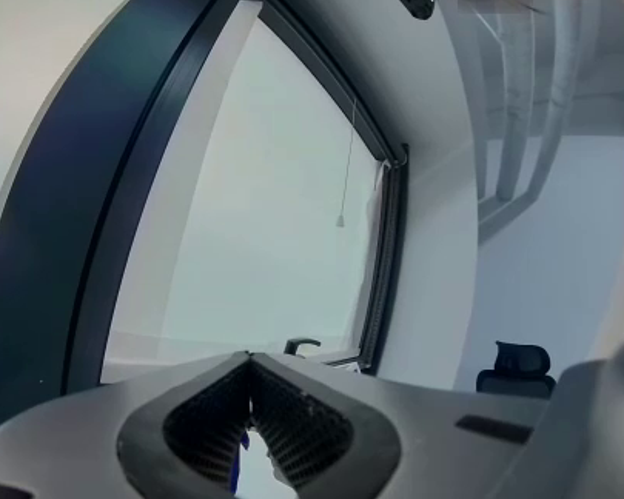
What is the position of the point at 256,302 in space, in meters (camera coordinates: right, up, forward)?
(-0.106, -0.106, 0.445)

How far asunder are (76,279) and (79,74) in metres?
0.18

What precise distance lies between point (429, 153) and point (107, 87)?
3.389 ft

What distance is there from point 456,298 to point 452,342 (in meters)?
0.14

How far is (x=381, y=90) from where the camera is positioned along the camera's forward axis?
2.237 feet

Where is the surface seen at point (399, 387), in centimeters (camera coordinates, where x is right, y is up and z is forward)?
(3.3, -4.8, 7.8)

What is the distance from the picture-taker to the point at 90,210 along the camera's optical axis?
5.24 inches

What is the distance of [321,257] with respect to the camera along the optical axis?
617 millimetres

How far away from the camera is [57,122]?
0.319ft

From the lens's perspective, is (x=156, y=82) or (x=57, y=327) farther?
(x=156, y=82)

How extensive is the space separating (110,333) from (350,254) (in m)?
0.66

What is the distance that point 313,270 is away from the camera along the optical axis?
0.59m

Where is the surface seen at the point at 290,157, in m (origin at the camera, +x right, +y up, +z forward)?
(-0.042, 0.203, 0.494)

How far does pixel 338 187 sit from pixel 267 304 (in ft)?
1.28

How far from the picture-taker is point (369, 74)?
2.063 ft

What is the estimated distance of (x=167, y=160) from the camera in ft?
0.89

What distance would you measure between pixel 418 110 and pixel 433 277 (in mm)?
570

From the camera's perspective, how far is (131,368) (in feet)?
0.79

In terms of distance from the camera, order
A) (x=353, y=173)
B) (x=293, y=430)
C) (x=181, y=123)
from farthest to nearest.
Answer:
(x=353, y=173)
(x=181, y=123)
(x=293, y=430)

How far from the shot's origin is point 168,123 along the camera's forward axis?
0.20m

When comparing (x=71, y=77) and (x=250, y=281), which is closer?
(x=71, y=77)

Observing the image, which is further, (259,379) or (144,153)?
(144,153)

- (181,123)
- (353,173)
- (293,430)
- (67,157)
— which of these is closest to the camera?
(293,430)
